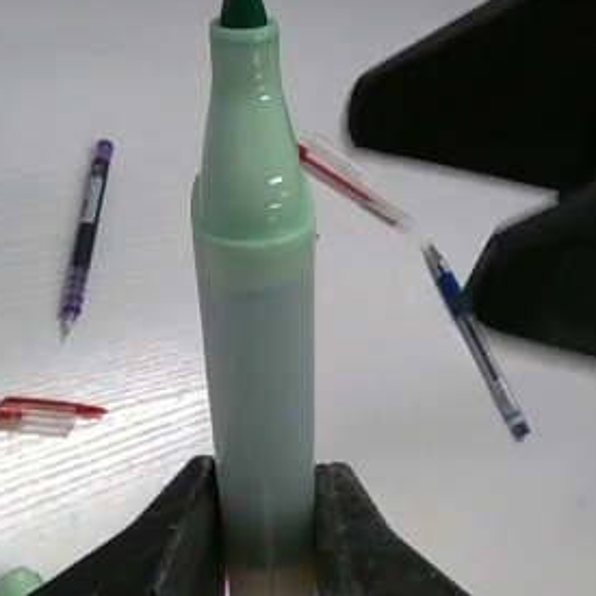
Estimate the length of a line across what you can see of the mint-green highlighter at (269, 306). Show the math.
True size: about 1.3 cm
Endpoints: (203, 312), (313, 303)
Size in pixels = sqrt((313 - 203)^2 + (312 - 303)^2) = 110 px
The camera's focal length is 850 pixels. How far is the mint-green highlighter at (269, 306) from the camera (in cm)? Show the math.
Depth = focal length * true size / size in pixels = 850 * 1.3 / 110 = 10.0 cm
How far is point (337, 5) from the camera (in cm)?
61.4
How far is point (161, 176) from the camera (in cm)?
47.2
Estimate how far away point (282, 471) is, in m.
0.12
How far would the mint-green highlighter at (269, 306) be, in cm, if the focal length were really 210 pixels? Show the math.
Depth = focal length * true size / size in pixels = 210 * 1.3 / 110 = 2.5 cm
